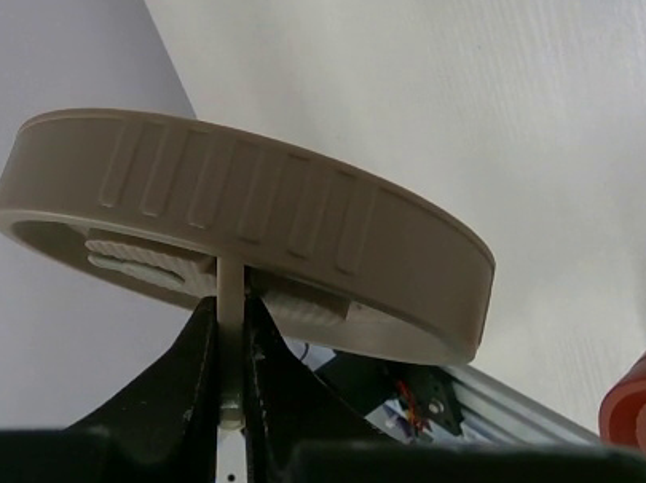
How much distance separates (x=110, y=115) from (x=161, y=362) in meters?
0.045

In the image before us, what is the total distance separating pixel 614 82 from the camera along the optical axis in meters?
0.264

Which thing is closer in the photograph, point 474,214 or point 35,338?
point 474,214

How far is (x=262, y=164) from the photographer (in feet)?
0.343

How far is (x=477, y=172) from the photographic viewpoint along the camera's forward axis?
1.196ft

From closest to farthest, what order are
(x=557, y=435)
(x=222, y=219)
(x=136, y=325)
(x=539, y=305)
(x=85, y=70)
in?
(x=222, y=219) → (x=539, y=305) → (x=557, y=435) → (x=85, y=70) → (x=136, y=325)

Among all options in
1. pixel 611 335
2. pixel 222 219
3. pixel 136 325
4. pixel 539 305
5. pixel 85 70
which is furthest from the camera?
pixel 136 325

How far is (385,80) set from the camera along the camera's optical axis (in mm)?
386

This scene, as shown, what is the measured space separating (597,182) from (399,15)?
0.134 meters

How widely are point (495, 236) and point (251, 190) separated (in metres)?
0.302

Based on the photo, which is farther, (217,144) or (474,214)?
(474,214)

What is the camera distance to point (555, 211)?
0.332 meters

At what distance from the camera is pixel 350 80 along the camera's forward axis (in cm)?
41.6

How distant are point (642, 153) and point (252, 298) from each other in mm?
207

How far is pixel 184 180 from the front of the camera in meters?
0.103

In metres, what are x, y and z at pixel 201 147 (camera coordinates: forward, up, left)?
(0.104, 0.016, 0.021)

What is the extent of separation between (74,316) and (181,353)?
0.720m

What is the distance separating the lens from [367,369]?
596mm

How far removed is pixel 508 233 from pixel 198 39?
365mm

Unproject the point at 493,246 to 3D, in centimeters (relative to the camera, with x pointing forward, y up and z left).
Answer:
(39.0, -0.2, -10.1)

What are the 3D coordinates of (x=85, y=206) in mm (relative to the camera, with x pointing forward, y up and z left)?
(104, 6, 41)

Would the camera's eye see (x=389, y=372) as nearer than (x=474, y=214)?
No

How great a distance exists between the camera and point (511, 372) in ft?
1.492
